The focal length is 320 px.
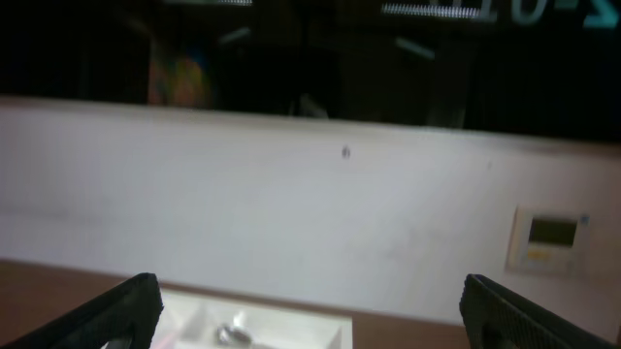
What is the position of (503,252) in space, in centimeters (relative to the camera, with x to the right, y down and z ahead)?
(39.1, 15.9, 62.5)

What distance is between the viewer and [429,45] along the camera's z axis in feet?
1.965

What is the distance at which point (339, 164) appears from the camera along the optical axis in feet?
2.115

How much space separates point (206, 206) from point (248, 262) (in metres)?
0.153

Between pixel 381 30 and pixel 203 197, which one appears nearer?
pixel 381 30

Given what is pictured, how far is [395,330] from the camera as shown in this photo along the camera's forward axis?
0.611 meters

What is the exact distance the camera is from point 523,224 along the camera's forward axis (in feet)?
2.010

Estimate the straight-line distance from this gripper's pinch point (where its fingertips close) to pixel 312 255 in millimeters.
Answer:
595

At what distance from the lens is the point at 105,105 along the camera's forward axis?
68.5 centimetres

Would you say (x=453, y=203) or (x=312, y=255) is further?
(x=312, y=255)

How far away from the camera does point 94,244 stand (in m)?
0.726

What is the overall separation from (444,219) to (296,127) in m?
0.353

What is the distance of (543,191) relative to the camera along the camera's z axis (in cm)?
60.4

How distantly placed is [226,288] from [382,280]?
34.4 cm

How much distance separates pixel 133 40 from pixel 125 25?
0.034m

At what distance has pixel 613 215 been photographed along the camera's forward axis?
59.3cm

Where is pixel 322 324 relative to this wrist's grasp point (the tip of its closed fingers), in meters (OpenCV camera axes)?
(0.026, 0.223, 0.440)

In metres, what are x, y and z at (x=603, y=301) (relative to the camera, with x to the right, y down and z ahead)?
(0.577, 0.250, 0.611)

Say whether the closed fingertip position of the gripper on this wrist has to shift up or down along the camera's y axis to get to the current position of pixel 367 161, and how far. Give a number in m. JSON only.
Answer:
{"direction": "up", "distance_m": 0.059}

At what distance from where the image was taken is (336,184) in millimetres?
650

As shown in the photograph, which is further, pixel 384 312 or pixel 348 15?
pixel 384 312

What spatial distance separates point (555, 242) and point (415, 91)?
1.323ft

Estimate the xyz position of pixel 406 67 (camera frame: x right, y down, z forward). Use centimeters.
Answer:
(19.1, -20.5, 60.8)

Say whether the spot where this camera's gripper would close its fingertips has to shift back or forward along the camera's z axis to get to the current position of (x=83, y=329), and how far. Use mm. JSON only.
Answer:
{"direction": "back", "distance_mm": 31}

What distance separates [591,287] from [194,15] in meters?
0.958
